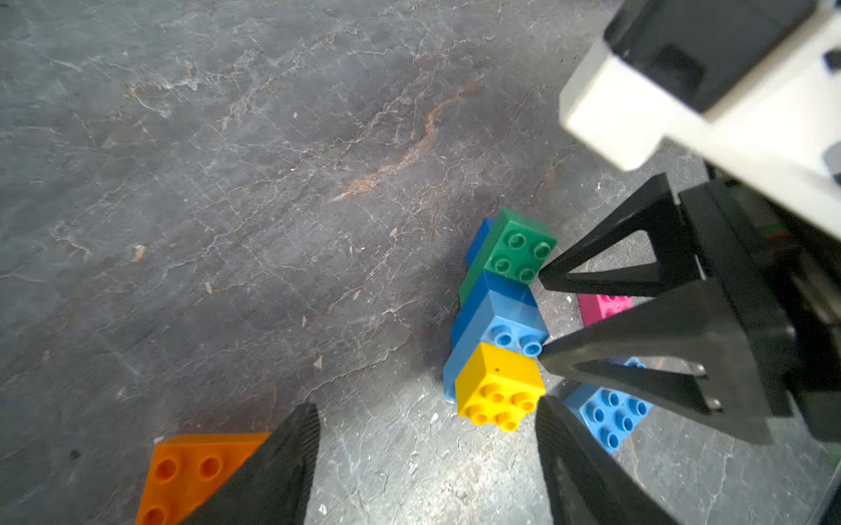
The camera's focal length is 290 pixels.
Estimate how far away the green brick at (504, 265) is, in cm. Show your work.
Physical span ≈ 3.5 cm
Opposite edges: (479, 252), (532, 280)
Span in the image = √((532 − 479)² + (280 − 252)²) = 60 px
Depth = focal length × physical span / span in the image = 290 × 3.5 / 60 = 16.9 cm
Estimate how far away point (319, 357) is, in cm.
17.0
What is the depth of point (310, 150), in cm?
20.3
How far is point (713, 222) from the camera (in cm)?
11.6
